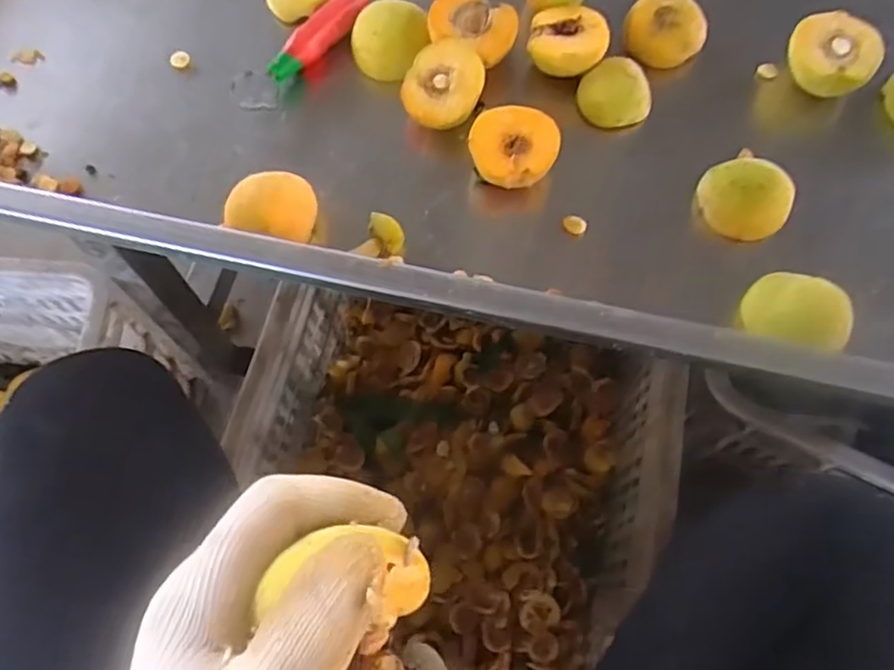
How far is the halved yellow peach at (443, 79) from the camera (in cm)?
49.0
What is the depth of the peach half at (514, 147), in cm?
47.0
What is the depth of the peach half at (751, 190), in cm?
45.9
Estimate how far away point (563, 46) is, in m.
0.485
